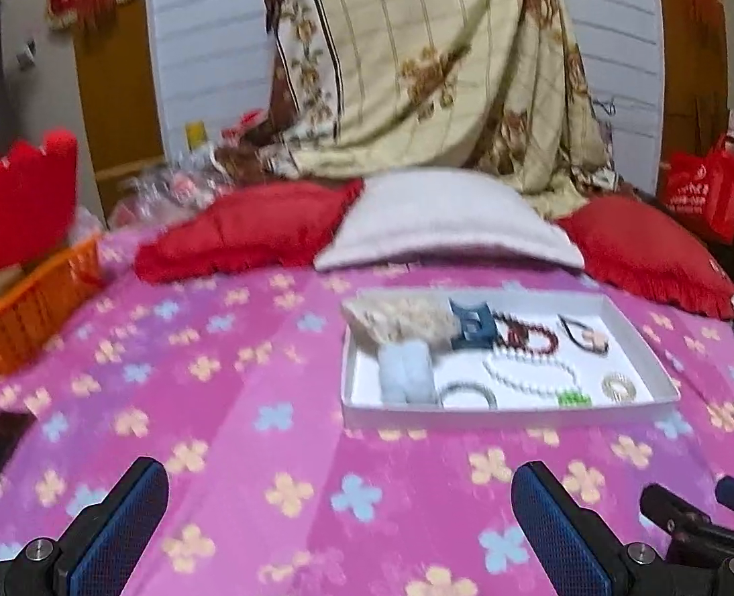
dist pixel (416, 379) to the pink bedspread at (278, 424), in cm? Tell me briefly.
Looks like 13.0 cm.

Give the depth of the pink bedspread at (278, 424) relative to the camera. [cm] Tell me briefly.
Depth: 35.3 cm.

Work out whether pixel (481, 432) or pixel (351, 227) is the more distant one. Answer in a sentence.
I think pixel (351, 227).

